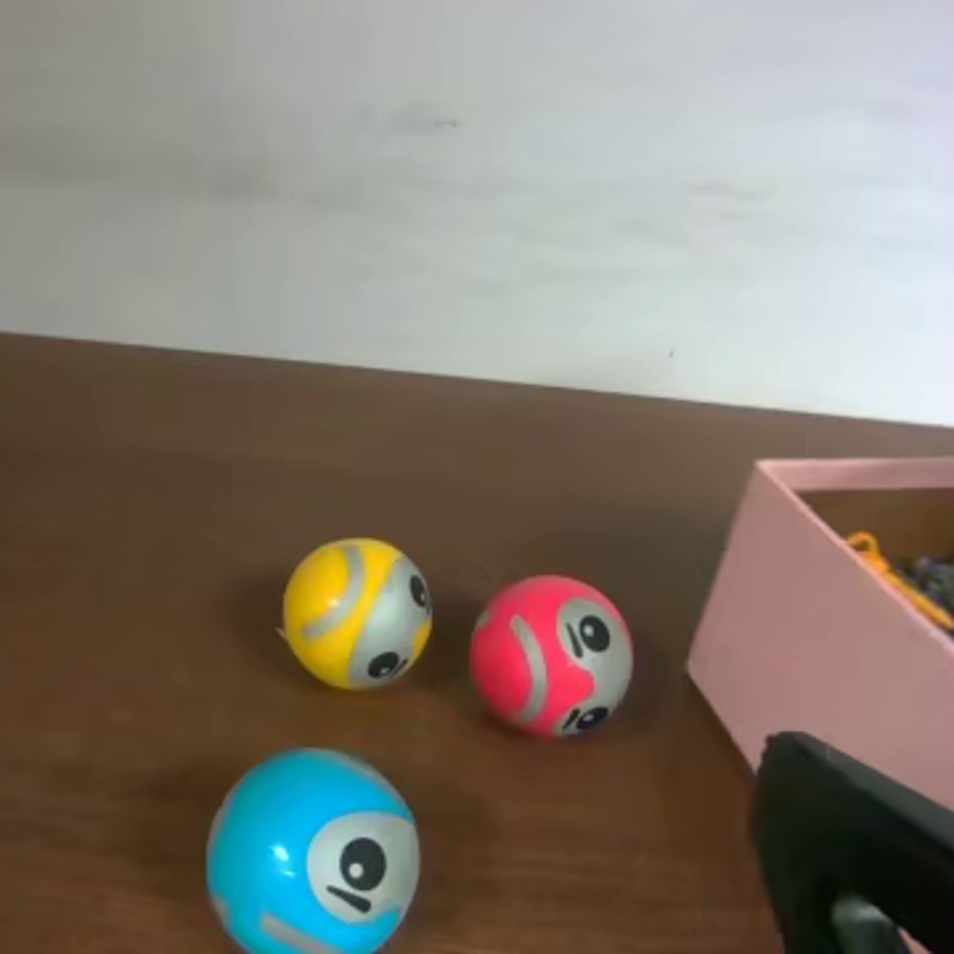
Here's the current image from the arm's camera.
<question>Is it true that the blue ball located at (311, 836) is closer to the camera than the yellow ball located at (359, 597)?
A) no B) yes</question>
<answer>B) yes</answer>
<question>Would the blue ball located at (311, 836) be in the half of this photo touching the neighbouring image if the neighbour went on the right?
A) yes B) no</question>
<answer>B) no</answer>
<question>If the lens is focused on the yellow ball located at (359, 597), should I tell the photographer to turn the focus nearer or farther to sharpen the blue ball located at (311, 836)?
A) nearer B) farther</question>
<answer>A) nearer</answer>
<question>Panning which way, right or left, would bring the blue ball located at (311, 836) through the centre of the view before it exits?
A) left B) right</question>
<answer>A) left</answer>
